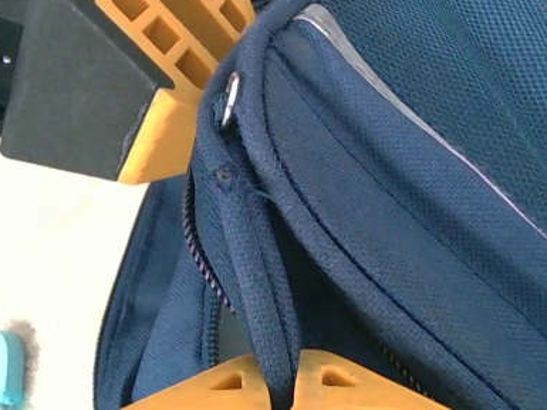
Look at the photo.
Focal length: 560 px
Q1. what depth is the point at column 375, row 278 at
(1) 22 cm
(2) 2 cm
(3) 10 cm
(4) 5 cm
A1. 3

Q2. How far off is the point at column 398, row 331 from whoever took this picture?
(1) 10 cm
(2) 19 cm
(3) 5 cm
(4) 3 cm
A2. 1

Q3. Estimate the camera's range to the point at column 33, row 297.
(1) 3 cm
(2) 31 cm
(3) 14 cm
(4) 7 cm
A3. 2

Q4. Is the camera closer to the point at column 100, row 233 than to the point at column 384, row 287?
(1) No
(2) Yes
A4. 1

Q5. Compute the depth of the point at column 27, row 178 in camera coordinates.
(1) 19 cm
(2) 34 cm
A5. 2

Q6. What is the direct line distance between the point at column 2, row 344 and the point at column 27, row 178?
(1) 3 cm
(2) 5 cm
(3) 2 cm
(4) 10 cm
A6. 4

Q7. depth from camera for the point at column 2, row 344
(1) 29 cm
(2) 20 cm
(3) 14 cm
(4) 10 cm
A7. 1

